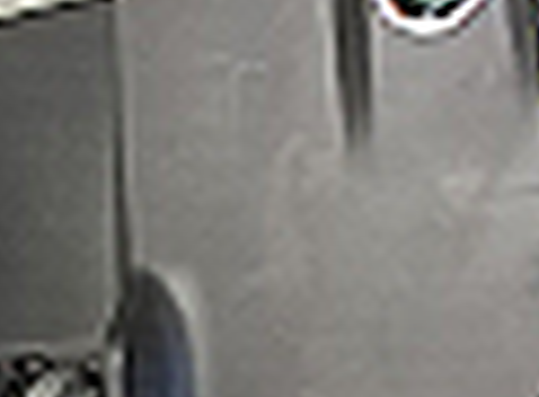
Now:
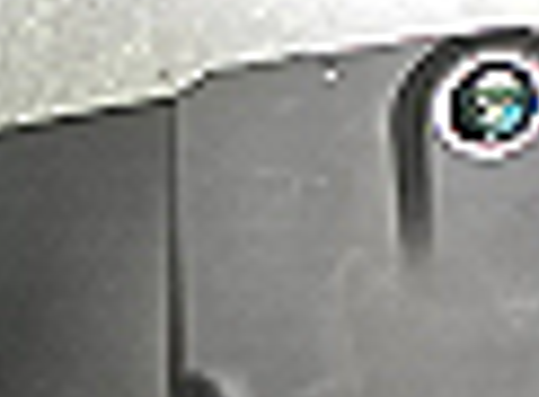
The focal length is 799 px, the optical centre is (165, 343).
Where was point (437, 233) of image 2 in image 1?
[377, 115]
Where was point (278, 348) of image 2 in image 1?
[221, 240]
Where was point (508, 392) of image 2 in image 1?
[446, 272]
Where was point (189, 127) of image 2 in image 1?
[128, 21]
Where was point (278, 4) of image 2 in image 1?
out of view
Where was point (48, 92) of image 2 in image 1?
out of view
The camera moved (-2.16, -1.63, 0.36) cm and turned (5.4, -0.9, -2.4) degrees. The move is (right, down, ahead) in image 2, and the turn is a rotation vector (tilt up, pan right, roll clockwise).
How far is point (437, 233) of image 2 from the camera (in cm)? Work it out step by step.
Same point in image 1: (377, 115)
Lens distortion: small
Without the rotation = (377, 115) rotated by (-5.4, 0.9, 2.4) degrees = (393, 203)
Parallax in x = 393 - 437 = -44 px
Pixels from centre = 393 - 165 = 228 px
Depth = (focal length · move right - pixels from centre · move ahead) / parallax = (799 · (-2.16) - 228 · 0.36) / (-44) = (-1725.84 - 82.08) / (-44) = -1807.92 / (-44) = 41.1 cm
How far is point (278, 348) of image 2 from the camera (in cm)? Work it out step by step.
Same point in image 1: (221, 240)
Lens distortion: small
Without the rotation = (221, 240) rotated by (-5.4, 0.9, 2.4) degrees = (236, 318)
Parallax in x = 236 - 278 = -42 px
Pixels from centre = 236 - 165 = 71 px
Depth = (focal length · move right - pixels from centre · move ahead) / parallax = (799 · (-2.16) - 71 · 0.36) / (-42) = (-1725.84 - 25.56) / (-42) = -1751.4 / (-42) = 41.7 cm
